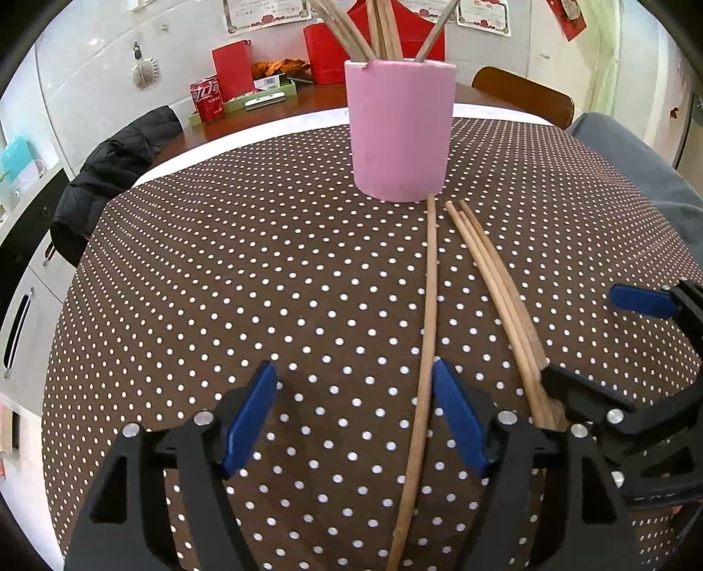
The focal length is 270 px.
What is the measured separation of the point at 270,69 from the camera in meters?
0.560

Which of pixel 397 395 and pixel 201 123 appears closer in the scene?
pixel 397 395

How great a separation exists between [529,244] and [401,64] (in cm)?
15.1

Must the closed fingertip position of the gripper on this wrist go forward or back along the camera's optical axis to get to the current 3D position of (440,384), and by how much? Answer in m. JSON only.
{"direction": "back", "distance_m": 0.024}

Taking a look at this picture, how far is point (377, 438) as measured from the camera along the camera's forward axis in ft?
0.348

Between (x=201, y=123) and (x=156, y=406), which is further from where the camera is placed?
(x=201, y=123)

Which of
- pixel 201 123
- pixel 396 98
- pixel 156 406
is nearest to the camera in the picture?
pixel 156 406

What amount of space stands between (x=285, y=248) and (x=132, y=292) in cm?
13.7

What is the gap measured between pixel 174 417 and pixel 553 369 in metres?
0.193

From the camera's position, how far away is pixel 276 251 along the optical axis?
0.581 feet

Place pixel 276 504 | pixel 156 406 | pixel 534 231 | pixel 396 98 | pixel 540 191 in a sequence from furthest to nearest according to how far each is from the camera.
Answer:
pixel 540 191, pixel 534 231, pixel 396 98, pixel 156 406, pixel 276 504

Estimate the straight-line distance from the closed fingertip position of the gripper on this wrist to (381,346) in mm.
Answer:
17

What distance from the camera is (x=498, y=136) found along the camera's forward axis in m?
0.295

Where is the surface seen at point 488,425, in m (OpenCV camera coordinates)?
(0.042, 0.041, 0.070)

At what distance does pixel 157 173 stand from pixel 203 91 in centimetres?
28.7

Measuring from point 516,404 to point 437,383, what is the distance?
0.149 ft

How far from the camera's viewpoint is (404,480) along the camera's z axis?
0.094 metres

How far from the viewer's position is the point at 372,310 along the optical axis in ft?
0.476

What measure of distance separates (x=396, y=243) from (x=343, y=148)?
0.165 metres

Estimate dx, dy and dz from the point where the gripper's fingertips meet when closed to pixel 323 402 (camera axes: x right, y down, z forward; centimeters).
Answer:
(-1.4, 1.5, -1.3)

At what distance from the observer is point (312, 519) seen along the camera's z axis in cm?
8.4

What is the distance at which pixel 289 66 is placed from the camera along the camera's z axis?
1.865ft

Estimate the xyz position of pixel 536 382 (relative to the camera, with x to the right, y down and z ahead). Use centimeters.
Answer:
(9.1, 4.4, 10.7)

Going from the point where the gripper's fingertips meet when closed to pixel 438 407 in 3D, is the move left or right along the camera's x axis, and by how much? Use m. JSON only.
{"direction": "right", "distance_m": 0.039}

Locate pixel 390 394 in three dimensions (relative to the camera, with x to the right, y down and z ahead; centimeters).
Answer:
(1.7, 4.7, 11.8)

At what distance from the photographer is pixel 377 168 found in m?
0.185

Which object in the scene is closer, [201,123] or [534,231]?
[534,231]
